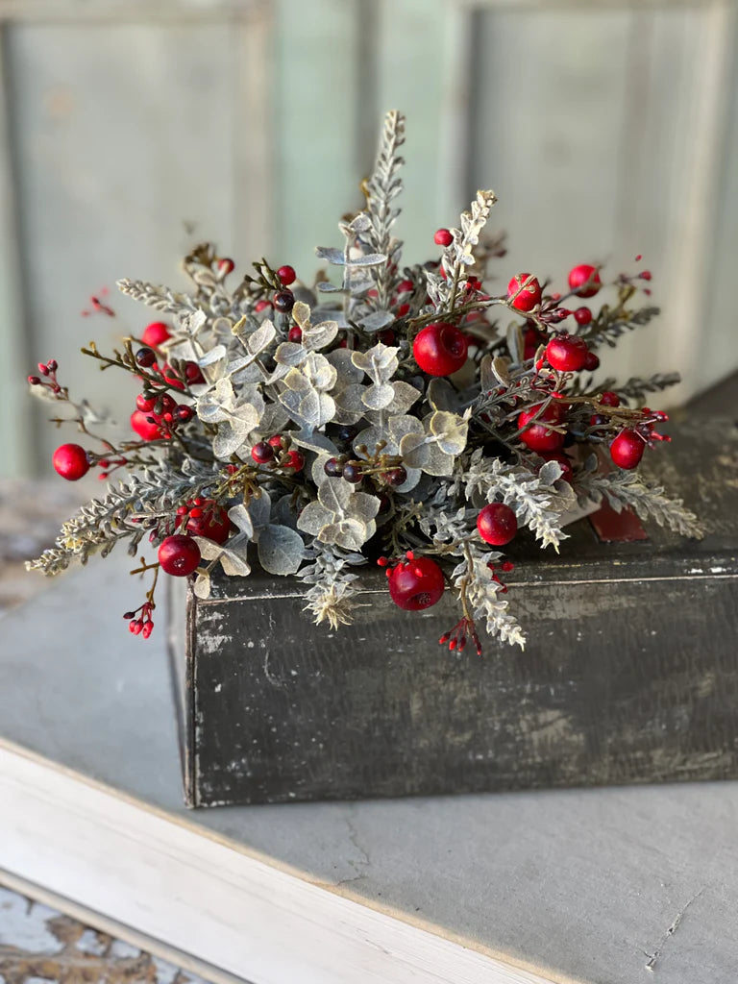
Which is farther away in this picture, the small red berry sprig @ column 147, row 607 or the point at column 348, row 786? point at column 348, row 786
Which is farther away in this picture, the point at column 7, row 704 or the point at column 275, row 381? point at column 7, row 704
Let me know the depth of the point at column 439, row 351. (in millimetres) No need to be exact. 606
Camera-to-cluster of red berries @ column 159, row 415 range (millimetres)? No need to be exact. 644
